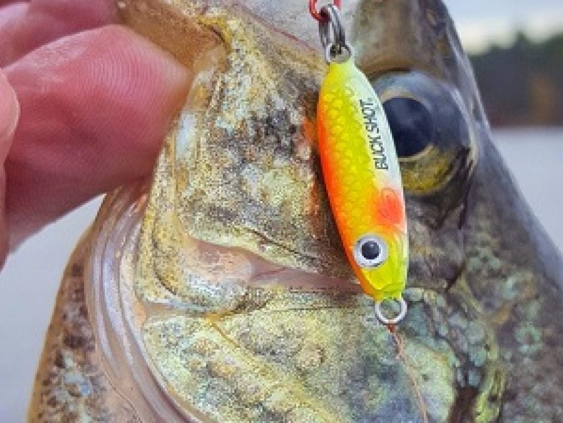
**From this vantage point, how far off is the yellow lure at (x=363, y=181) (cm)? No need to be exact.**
23 centimetres

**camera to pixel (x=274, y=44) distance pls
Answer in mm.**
235 millimetres

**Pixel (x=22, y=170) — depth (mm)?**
239 millimetres

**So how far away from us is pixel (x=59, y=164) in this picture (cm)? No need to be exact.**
24 centimetres

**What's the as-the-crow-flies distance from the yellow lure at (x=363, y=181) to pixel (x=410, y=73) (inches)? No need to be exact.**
1 inch

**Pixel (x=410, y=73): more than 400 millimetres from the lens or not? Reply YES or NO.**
NO

